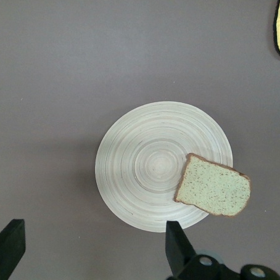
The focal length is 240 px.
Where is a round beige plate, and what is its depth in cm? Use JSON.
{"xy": [147, 162], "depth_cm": 54.2}
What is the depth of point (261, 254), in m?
0.587
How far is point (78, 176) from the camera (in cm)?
55.9
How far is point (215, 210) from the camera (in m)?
0.508
